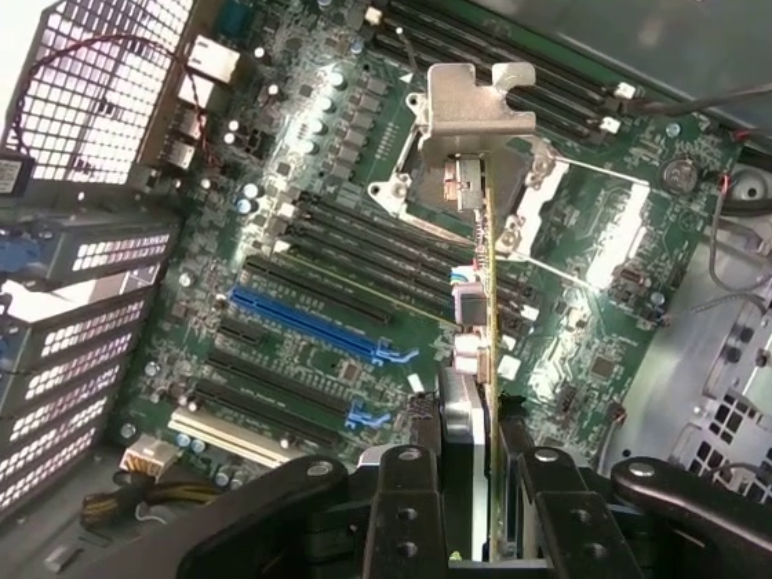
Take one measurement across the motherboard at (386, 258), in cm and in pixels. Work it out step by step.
Actual span ≈ 29.3 cm
Endpoints: (182, 173), (638, 363)
Span in the image = sqrt((638 - 182)^2 + (363 - 173)^2) = 494 px
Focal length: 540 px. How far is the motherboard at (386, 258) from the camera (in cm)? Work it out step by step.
Depth = focal length * actual span / span in the image = 540 * 29.3 / 494 = 32.0 cm
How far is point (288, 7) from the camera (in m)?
0.306
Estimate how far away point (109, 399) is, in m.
0.315
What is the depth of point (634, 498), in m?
0.099
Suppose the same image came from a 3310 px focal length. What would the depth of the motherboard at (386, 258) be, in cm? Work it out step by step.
Depth = focal length * actual span / span in the image = 3310 * 29.3 / 494 = 196.3 cm
